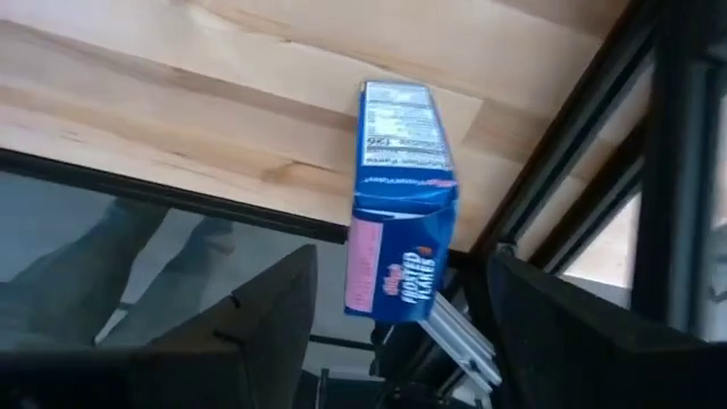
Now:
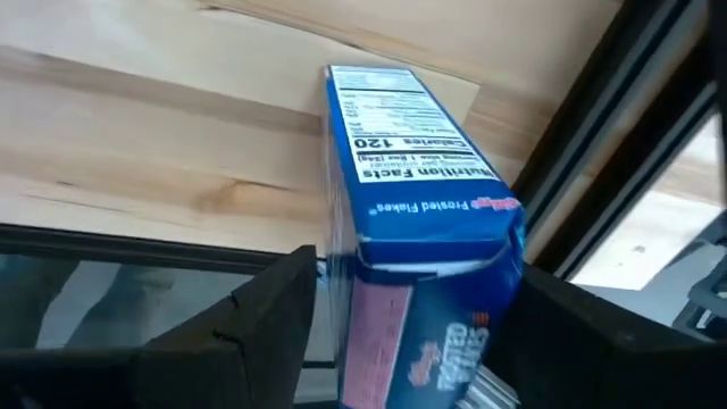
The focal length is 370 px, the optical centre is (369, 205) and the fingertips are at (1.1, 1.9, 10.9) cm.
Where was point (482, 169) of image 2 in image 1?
[444, 163]
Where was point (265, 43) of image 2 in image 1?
[322, 64]
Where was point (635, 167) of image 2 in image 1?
[620, 174]
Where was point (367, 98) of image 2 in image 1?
[384, 110]
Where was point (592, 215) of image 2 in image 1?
[583, 214]
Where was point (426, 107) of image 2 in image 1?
[425, 118]
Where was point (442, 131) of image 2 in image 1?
[429, 136]
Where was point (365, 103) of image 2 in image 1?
[381, 114]
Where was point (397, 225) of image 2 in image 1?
[377, 189]
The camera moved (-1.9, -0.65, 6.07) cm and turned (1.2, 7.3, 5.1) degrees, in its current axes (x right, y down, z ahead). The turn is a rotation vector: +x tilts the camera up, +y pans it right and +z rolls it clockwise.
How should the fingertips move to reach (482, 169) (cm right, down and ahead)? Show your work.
In image 1: (444, 163)
Lens distortion: small
Without the rotation = (444, 163) rotated by (-1.2, -7.3, -5.1) degrees = (392, 167)
Parallax in x = 392 - 482 = -90 px
Pixels from centre = 392 - 369 = 23 px
Depth = (focal length × move right - pixels from centre × move ahead) / parallax = (370 × (-1.9) - 23 × 6.07) / (-90) = (-703 - 139.61) / (-90) = -842.61 / (-90) = 9.4 cm
Right of the camera = (x - centre x) × depth / focal length = (482 - 369) × 9.4 / 370 = 2.9 cm
Down from the camera = (y - centre y) × depth / focal length = (169 - 205) × 9.4 / 370 = -0.9 cm
Offset = (right, down, depth) - fingertips = (2.9, -0.9, 9.4) - (1.1, 1.9, 10.9) = (1.8, -2.8, -1.5) cm
Would the fingertips close on that exact spot? no
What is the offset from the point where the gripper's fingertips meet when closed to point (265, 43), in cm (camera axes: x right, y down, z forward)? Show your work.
In image 1: (322, 64)
Lens distortion: small
Without the rotation = (322, 64) rotated by (-1.2, -7.3, -5.1) degrees = (261, 76)
Parallax in y = 76 - 43 = 33 px
Pixels from centre = 76 - 205 = -129 px
Depth = (focal length × move down - pixels from centre × move ahead) / parallax = (370 × (-0.65) - (-129) × 6.07) / 33 = (-240.5 - (-783.03)) / 33 = 542.53 / 33 = 16.4 cm
Right of the camera = (x - centre x) × depth / focal length = (265 - 369) × 16.4 / 370 = -4.6 cm
Down from the camera = (y - centre y) × depth / focal length = (43 - 205) × 16.4 / 370 = -7.2 cm
Offset = (right, down, depth) - fingertips = (-4.6, -7.2, 16.4) - (1.1, 1.9, 10.9) = (-5.7, -9.1, 5.5) cm
Would the fingertips close on that exact spot? no
